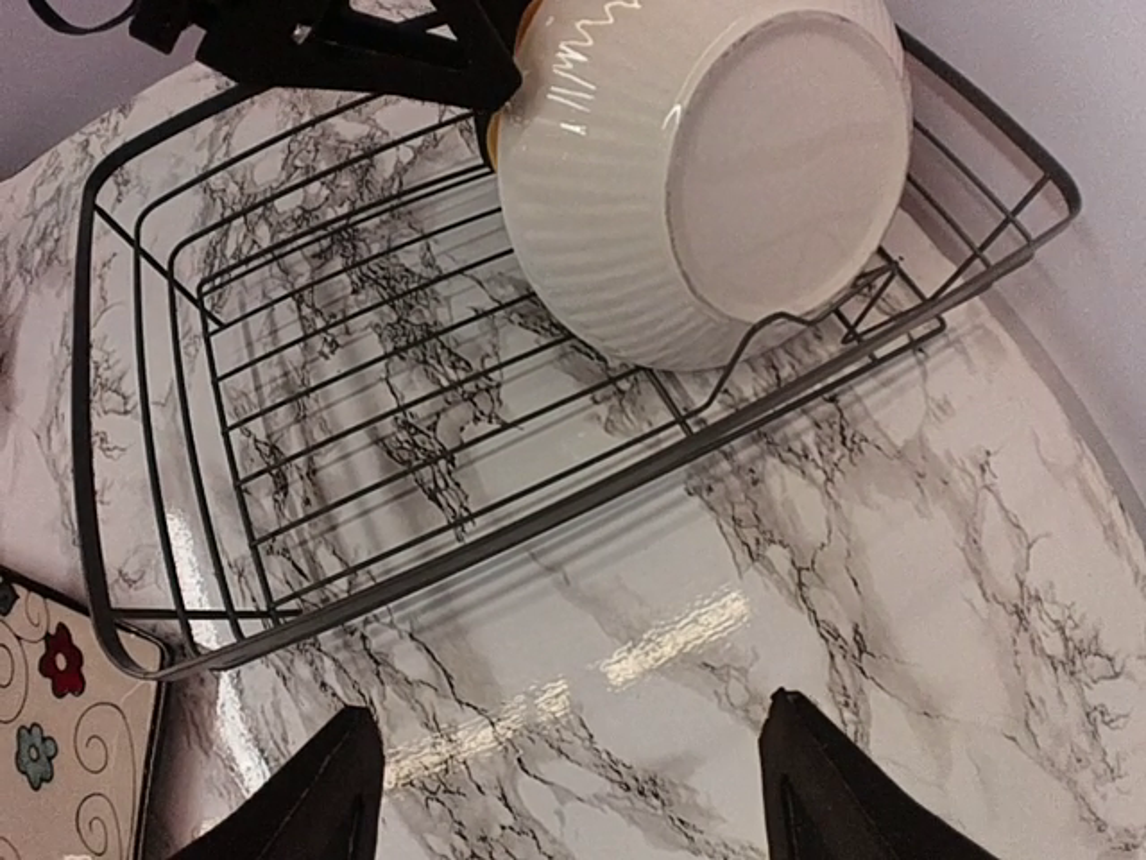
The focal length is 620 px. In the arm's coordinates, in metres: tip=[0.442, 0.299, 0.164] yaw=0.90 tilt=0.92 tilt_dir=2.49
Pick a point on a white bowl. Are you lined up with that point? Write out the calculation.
White bowl: pixel (702, 156)
Where the gripper would land if it went straight down: (572, 720)
Offset right in the image ≈ 0.041 m
Offset up in the image ≈ 0.155 m
Image right, in the arm's axes = (cos(yaw), sin(yaw)) = (cos(0.90), sin(0.90)) = (0.622, 0.783)
Image up, in the arm's axes = (-sin(yaw), cos(yaw)) = (-0.783, 0.622)
Move = offset right × image right + offset up × image up = 0.041 × (0.622, 0.783) + 0.155 × (-0.783, 0.622) = (-0.096, 0.129) m
New position = tip + move = (0.442, 0.299) + (-0.096, 0.129) = (0.346, 0.428) m
Distance to move = √((-0.096)² + 0.129²) = 0.161 m
Lined up (within 0.02 m)? 0.161 ≥ 0.02, so no
